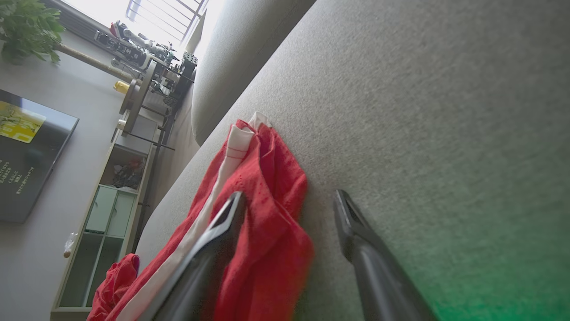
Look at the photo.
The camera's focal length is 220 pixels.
Camera distance of pixel x=156, y=31? Measure in inches. Round it.
Answer: 128 inches
I want the one farther from the camera, pixel x=323, y=51 or pixel x=401, y=227.
Answer: pixel x=323, y=51
Who is nearer to the camera, pixel x=59, y=154 or pixel x=426, y=139?
Answer: pixel x=426, y=139
How far into the scene is pixel x=369, y=26, counting from the camera? Measure in inches. Round it.
Answer: 4 inches
Less than 2 inches from the camera: is that where pixel x=340, y=303 is? Reply YES or NO.
Answer: NO
